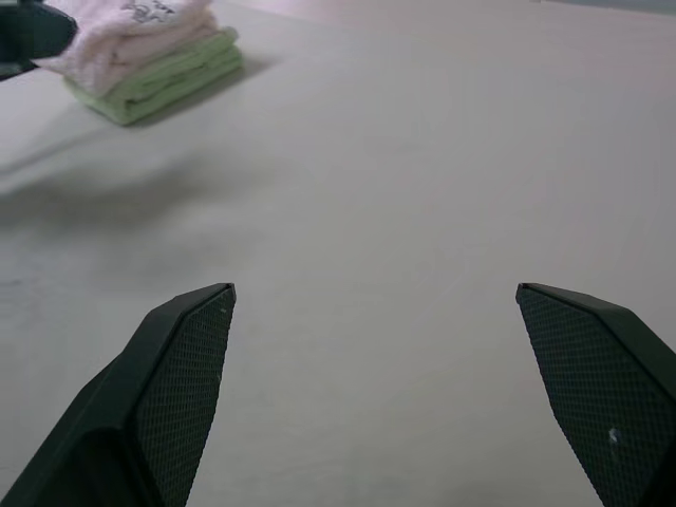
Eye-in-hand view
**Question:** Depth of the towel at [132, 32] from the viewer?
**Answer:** 15 in

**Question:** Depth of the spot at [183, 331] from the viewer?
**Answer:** 3 in

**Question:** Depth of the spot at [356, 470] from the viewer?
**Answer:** 5 in

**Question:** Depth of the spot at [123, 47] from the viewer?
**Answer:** 15 in

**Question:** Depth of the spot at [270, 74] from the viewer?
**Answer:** 17 in

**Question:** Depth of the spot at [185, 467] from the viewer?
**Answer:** 3 in

